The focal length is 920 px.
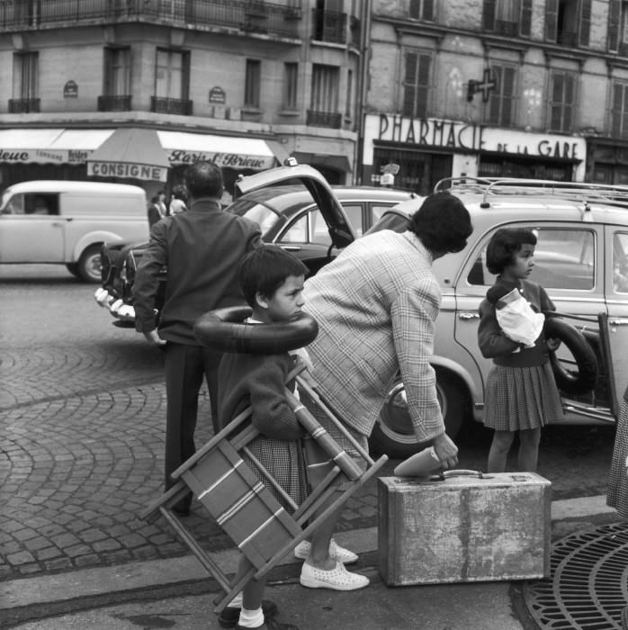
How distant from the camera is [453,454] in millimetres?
3752

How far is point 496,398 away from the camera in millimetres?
4875

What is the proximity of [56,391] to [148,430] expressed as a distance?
58.7 inches

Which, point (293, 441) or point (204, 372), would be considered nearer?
point (293, 441)

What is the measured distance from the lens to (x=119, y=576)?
13.5ft

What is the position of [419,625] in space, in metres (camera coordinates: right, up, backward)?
(0.43, -1.25, -3.69)

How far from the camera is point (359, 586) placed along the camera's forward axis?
4023mm

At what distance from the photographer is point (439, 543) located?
13.2 ft

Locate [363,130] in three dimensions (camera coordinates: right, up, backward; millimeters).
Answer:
(1766, 6659, -33031)

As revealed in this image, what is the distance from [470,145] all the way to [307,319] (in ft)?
107

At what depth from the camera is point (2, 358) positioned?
29.3 ft

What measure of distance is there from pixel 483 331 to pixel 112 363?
199 inches

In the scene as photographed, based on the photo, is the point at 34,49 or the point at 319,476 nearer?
the point at 319,476

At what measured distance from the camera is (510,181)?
668cm

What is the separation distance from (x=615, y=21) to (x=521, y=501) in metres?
38.3

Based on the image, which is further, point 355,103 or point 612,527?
point 355,103

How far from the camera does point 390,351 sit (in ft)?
12.7

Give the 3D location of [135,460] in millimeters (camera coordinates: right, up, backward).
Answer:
(-1139, -926, -5848)

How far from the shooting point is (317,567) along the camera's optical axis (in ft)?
13.3

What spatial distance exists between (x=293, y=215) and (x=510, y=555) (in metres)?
5.23

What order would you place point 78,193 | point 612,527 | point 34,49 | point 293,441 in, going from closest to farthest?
point 293,441 → point 612,527 → point 78,193 → point 34,49

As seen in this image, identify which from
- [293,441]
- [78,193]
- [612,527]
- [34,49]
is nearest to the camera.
[293,441]

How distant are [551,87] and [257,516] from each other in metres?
36.1
